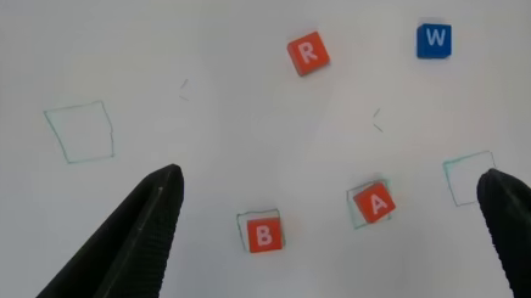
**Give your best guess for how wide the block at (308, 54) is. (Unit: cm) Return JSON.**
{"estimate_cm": 3.3}

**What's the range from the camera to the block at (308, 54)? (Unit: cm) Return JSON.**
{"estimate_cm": 36.3}

